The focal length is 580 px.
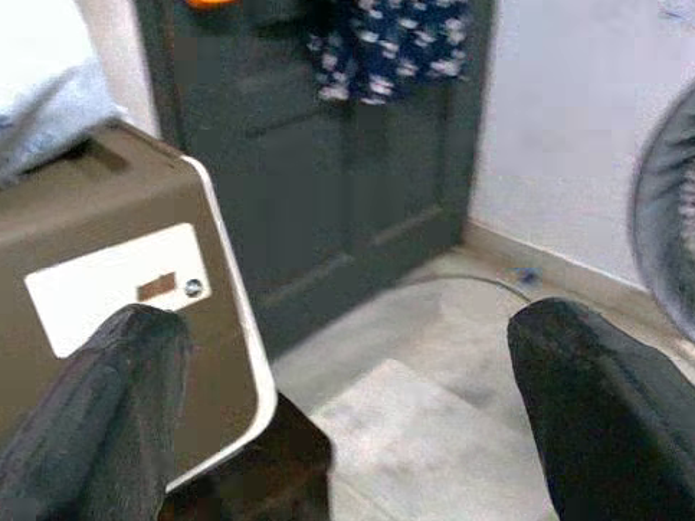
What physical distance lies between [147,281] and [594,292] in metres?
1.193

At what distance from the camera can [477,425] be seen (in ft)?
3.473

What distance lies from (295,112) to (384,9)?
0.720ft

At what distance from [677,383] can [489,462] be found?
1002mm

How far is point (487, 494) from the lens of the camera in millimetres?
946

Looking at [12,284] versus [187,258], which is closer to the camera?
[12,284]

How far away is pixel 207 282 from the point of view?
37.0 centimetres

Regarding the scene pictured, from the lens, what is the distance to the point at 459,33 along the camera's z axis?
109.9 cm

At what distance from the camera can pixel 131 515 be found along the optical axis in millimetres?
71

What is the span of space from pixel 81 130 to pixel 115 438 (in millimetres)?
393

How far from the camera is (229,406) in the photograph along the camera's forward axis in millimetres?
397

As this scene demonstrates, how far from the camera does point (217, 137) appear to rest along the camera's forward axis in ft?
2.997

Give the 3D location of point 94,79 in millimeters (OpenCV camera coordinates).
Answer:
(-180, -128, 406)

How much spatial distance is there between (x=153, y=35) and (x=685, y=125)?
0.652 metres

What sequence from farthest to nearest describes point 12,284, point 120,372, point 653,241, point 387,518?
point 387,518
point 653,241
point 12,284
point 120,372

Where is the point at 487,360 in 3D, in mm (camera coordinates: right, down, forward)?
(285, 207, 1195)

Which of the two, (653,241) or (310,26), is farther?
(310,26)

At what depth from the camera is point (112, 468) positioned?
2.52 inches

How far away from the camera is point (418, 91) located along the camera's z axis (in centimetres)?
121.0

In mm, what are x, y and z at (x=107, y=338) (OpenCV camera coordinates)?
(-34, 11, 80)

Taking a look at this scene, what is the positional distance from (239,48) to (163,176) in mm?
585

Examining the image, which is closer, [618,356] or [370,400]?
[618,356]

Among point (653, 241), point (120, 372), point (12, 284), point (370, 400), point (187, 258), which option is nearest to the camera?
point (120, 372)
